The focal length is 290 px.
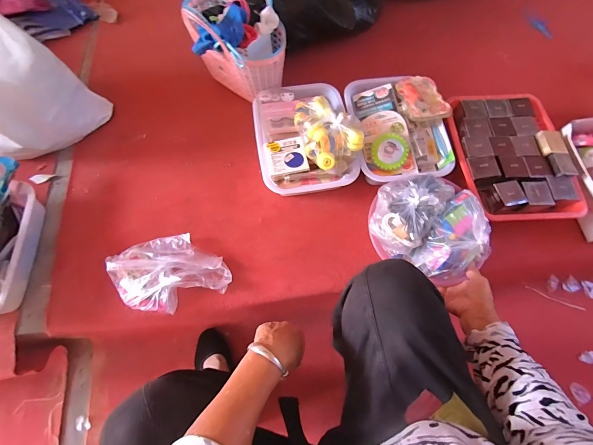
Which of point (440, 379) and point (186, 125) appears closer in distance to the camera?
point (440, 379)

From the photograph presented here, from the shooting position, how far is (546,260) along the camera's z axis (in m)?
0.825

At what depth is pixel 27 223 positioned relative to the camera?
2.041ft

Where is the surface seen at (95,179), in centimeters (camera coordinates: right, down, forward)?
(-49.6, -10.7, 72.7)

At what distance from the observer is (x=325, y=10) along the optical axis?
0.739m

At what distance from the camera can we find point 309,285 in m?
0.624

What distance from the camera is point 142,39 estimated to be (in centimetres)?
89.1

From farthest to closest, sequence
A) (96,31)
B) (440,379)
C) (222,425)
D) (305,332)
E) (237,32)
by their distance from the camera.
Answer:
(96,31), (305,332), (237,32), (440,379), (222,425)

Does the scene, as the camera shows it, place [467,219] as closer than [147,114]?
Yes

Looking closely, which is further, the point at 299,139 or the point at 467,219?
the point at 299,139

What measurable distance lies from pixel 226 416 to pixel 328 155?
0.470 metres

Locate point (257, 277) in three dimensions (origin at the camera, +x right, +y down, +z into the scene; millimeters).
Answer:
(-83, 117, 625)

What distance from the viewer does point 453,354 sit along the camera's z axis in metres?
0.384

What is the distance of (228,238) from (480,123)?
0.633m

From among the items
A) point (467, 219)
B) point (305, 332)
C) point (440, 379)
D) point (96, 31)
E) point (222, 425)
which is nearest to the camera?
point (222, 425)

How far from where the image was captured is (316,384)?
0.714m

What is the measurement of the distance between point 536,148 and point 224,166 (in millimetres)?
721

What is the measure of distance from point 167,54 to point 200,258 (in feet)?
2.047

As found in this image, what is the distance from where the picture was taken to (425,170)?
2.234 ft

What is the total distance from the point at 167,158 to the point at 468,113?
0.734m

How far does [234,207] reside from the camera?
69.7 cm

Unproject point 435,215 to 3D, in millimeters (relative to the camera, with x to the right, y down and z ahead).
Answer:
(263, -14, 557)

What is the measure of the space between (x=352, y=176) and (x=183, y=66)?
0.582 m
